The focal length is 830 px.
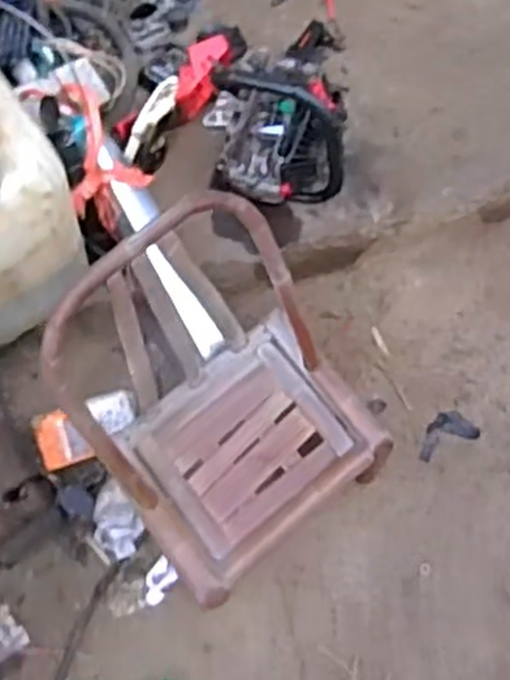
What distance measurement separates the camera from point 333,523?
55.73 inches

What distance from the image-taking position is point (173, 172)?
1536mm

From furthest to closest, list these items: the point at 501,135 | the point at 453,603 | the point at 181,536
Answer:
the point at 501,135, the point at 453,603, the point at 181,536

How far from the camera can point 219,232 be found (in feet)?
4.726

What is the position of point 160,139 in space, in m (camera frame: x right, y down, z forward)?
(-0.174, -0.369, 1.493)

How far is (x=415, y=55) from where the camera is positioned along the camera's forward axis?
1597 mm

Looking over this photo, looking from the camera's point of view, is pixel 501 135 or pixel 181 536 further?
pixel 501 135

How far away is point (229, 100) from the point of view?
1516 mm

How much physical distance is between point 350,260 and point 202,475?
0.483 m

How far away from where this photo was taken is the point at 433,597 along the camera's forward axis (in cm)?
138.4

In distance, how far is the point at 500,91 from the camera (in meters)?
1.523

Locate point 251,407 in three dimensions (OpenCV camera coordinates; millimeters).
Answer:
(-5, 98, 1288)

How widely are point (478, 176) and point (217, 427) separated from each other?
27.59 inches

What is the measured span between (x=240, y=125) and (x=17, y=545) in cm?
79.2

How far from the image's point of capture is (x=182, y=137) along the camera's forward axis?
5.005 ft

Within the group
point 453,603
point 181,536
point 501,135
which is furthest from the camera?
point 501,135

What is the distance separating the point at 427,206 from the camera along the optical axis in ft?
4.821

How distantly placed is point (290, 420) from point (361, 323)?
12.33 inches

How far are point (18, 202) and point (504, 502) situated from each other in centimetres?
90.9

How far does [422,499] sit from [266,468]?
314 mm

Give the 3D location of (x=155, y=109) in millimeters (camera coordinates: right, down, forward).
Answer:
(-172, -397, 1392)

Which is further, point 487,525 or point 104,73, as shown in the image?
point 104,73

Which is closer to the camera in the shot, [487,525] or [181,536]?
[181,536]
